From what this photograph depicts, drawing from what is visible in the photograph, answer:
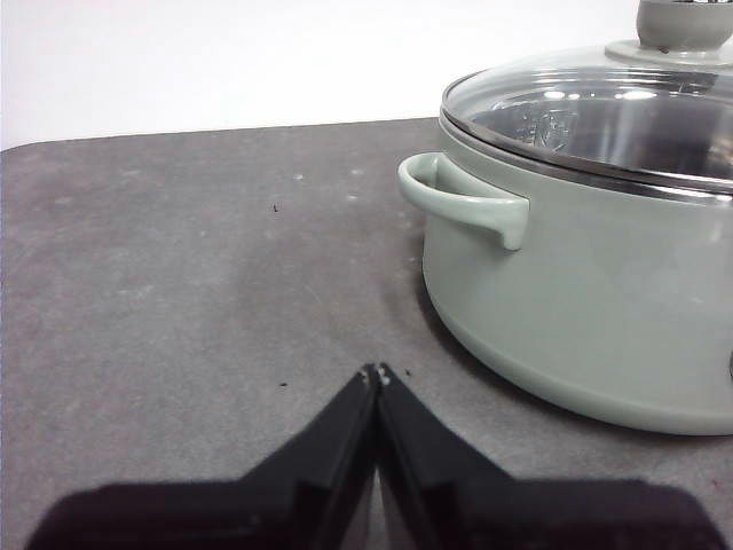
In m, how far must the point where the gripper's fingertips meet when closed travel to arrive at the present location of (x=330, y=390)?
0.17

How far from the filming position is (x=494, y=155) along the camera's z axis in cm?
23.4

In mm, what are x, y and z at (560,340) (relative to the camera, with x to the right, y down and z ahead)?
(85, 30, 240)

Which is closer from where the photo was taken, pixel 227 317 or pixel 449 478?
pixel 449 478

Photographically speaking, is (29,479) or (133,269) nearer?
(29,479)

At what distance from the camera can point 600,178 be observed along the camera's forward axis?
0.664 feet

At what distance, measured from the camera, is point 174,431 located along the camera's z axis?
0.27 m

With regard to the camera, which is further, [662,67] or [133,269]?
[133,269]

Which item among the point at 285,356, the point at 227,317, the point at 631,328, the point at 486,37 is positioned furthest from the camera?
the point at 486,37

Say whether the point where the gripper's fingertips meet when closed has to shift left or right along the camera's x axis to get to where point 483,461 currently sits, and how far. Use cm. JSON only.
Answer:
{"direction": "right", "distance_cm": 1.7}

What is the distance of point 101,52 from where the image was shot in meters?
0.66

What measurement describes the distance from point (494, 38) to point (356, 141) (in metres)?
0.26

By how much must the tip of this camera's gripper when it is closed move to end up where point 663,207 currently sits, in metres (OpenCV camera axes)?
(0.107, -0.052, 0.061)

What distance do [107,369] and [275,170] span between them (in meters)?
0.34

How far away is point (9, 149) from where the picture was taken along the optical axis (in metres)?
0.69

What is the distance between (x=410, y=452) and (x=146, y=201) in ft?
1.69

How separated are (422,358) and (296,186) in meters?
0.30

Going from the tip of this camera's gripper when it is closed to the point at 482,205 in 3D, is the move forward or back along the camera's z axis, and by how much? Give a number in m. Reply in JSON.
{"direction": "forward", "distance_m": 0.091}

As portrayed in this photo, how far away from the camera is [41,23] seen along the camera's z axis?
0.63m

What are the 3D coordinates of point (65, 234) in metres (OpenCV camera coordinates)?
(-0.277, -0.037, 0.468)

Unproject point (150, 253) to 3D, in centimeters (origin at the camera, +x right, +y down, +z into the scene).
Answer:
(-18.8, -1.8, 43.7)

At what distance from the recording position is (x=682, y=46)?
248mm

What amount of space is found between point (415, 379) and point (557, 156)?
151 millimetres

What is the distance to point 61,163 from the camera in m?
0.63

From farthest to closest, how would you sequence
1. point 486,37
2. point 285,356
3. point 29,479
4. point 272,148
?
point 486,37
point 272,148
point 285,356
point 29,479

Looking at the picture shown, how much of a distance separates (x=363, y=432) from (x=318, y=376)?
0.21m

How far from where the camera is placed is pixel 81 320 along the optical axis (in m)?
0.36
